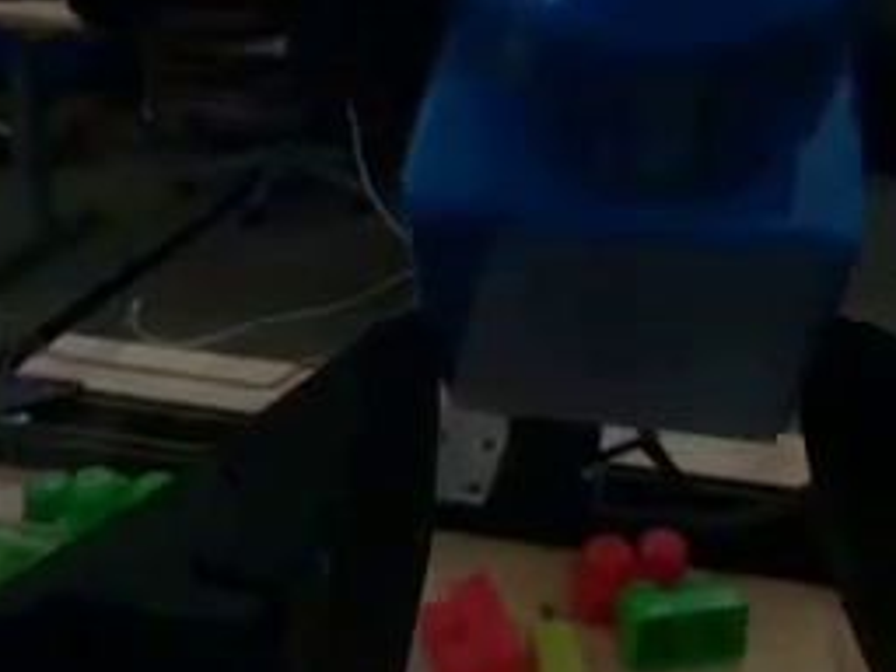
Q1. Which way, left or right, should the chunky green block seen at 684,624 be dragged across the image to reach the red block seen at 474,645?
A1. left

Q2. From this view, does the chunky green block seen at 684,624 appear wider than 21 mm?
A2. yes

